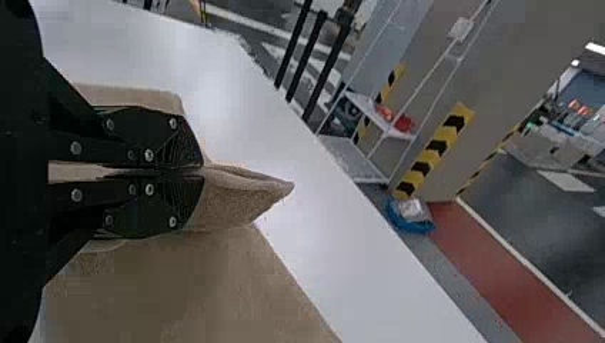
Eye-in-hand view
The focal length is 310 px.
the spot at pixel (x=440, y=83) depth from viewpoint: 206.9cm
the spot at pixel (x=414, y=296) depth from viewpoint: 35.4cm
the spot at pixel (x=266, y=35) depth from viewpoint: 497.9cm
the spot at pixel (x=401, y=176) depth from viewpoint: 229.1cm
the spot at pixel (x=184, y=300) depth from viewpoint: 23.3cm
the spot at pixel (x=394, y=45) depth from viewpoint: 239.6cm
